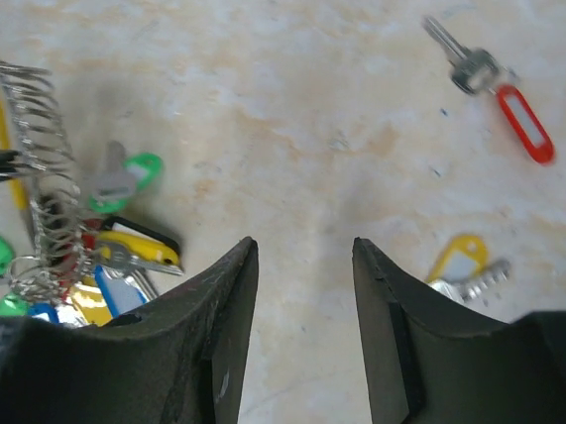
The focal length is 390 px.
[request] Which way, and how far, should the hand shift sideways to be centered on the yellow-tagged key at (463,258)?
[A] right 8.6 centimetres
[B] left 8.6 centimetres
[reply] [A]
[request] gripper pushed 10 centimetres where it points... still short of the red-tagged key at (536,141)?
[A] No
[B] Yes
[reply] [A]
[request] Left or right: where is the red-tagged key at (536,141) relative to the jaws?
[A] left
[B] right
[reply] [B]
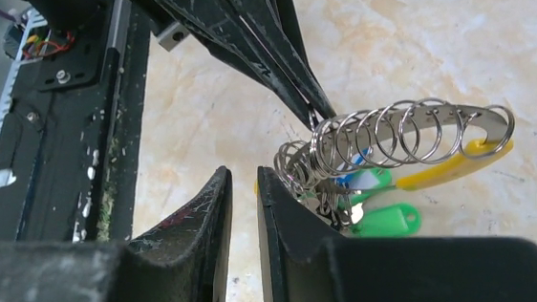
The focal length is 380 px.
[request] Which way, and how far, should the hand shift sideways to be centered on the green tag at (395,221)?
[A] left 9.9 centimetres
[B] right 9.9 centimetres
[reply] [B]
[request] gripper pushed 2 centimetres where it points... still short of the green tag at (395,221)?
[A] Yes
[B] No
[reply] [A]
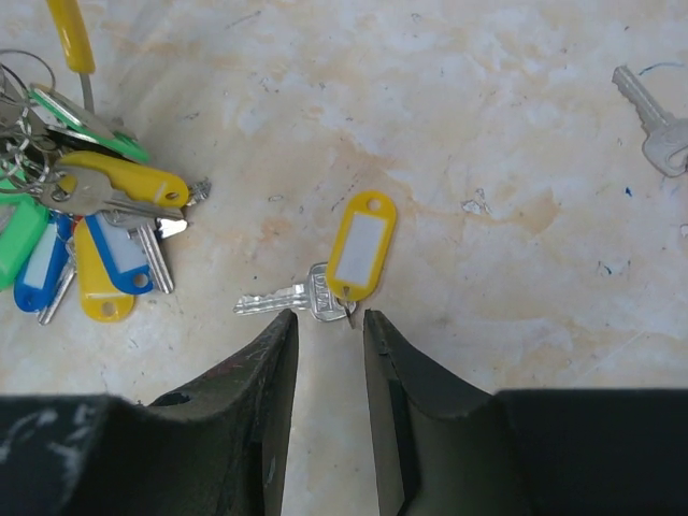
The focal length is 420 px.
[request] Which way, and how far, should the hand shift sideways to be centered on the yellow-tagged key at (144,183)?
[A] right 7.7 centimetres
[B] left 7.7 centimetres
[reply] [B]
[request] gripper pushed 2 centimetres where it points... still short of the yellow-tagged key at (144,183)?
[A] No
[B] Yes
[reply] [B]
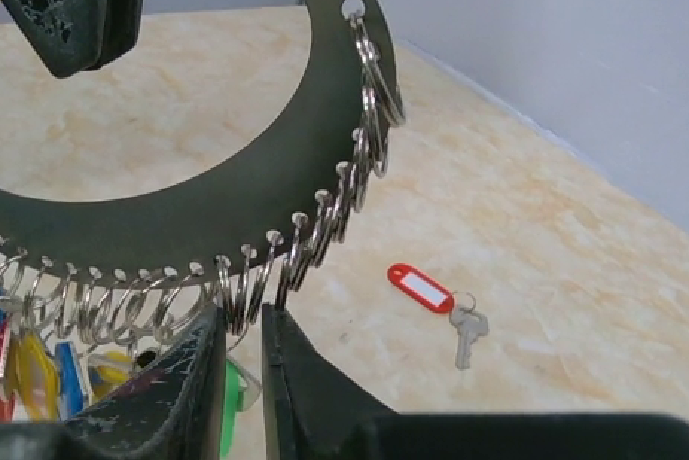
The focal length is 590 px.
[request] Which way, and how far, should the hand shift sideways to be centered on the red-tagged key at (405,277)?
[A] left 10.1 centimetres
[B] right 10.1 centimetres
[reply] [B]
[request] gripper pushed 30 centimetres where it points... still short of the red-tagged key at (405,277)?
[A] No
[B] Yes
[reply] [A]
